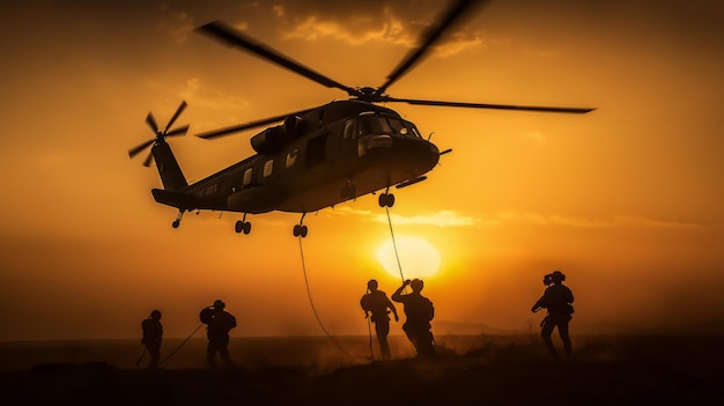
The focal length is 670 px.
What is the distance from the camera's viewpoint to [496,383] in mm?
12820

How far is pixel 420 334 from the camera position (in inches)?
645

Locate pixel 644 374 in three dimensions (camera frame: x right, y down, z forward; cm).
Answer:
(575, 348, 1353)

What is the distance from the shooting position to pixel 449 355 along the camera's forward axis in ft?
60.6

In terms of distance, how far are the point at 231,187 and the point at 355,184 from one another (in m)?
6.17

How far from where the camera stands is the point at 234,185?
74.3ft

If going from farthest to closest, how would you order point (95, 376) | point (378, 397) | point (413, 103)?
point (413, 103), point (95, 376), point (378, 397)

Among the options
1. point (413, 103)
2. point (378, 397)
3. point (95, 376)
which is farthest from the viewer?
point (413, 103)

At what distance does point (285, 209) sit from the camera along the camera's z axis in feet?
70.7

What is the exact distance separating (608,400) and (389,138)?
8079mm

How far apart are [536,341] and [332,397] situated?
11295 millimetres

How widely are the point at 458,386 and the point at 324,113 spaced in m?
9.51

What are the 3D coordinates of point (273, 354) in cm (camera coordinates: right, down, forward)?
(-420, 718, 3155)

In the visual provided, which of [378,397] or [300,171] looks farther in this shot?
[300,171]

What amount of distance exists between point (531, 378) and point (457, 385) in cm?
146

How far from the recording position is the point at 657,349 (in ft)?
70.7

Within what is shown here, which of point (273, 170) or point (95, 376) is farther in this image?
point (273, 170)

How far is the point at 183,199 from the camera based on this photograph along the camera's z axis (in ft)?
83.1

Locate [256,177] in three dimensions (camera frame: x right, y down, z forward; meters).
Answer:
(-3.37, -0.81, 21.20)

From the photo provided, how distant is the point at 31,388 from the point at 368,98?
1096 cm

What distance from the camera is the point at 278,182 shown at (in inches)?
794

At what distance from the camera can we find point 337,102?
19094 mm

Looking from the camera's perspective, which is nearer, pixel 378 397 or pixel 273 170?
pixel 378 397
